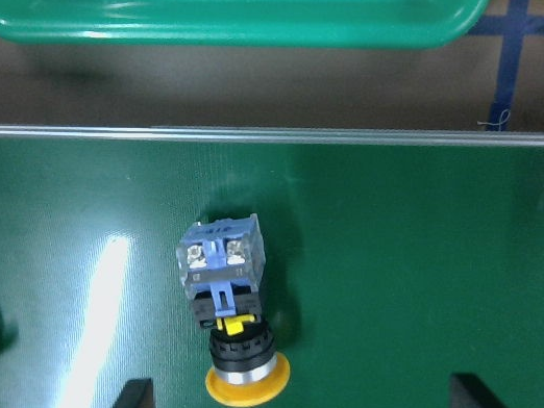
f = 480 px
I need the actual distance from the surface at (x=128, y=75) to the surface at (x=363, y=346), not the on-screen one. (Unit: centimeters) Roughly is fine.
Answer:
approx 19 centimeters
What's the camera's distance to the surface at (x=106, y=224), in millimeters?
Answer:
About 220 millimeters.
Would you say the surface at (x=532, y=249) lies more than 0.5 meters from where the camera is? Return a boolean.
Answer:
False
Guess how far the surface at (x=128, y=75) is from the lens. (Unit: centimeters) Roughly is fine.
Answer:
27 centimeters or so.
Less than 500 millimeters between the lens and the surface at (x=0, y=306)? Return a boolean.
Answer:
True
